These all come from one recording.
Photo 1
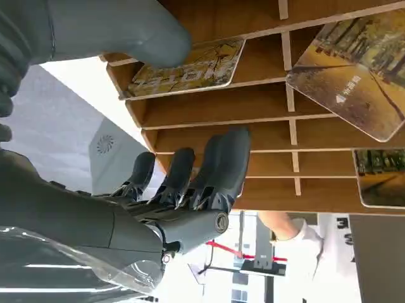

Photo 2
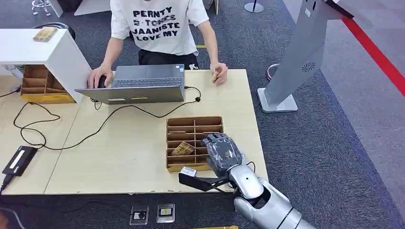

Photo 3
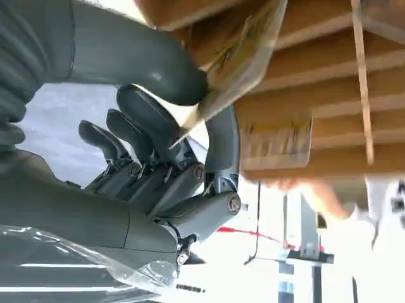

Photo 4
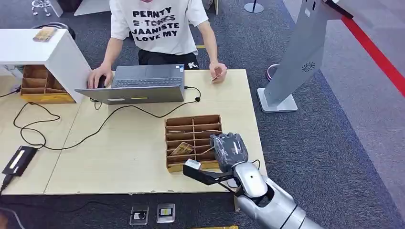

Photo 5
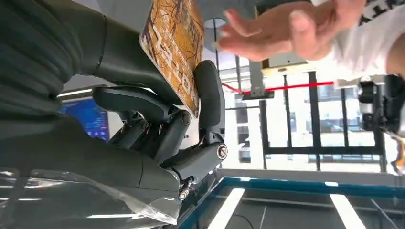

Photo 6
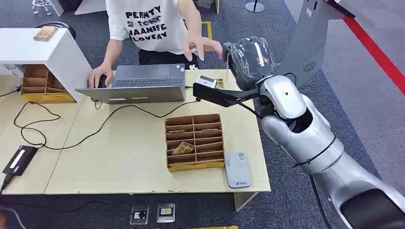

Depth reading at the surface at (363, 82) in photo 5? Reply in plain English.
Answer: 1.486 m or so.
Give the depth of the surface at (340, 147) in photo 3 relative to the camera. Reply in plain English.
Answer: Depth: 0.192 m.
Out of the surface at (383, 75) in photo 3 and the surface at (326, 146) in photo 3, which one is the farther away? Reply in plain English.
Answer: The surface at (326, 146) in photo 3, I'd say.
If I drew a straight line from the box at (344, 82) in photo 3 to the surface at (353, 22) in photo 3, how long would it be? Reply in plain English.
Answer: Estimated: 0.040 m.
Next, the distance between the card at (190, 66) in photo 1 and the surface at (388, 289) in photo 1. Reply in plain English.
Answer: Straight line: 0.257 m.
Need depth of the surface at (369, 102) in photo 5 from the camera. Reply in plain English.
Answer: Around 1.483 m.
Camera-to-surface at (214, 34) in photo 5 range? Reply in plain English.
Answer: The surface at (214, 34) in photo 5 sits about 3.097 m away.
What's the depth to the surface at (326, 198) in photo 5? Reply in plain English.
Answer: About 3.236 m.
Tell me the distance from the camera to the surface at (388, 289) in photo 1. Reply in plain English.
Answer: Roughly 0.239 m.
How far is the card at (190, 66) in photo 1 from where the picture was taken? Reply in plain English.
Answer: Around 0.126 m.
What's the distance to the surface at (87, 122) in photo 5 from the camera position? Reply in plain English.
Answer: 5.941 m, roughly.
